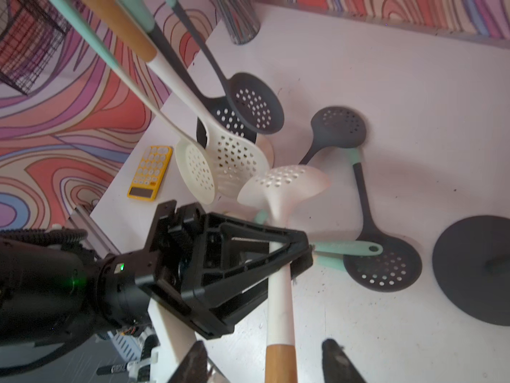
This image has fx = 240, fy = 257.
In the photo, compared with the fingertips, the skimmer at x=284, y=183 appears higher.
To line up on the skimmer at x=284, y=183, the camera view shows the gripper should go up.
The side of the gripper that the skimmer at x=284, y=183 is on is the right.
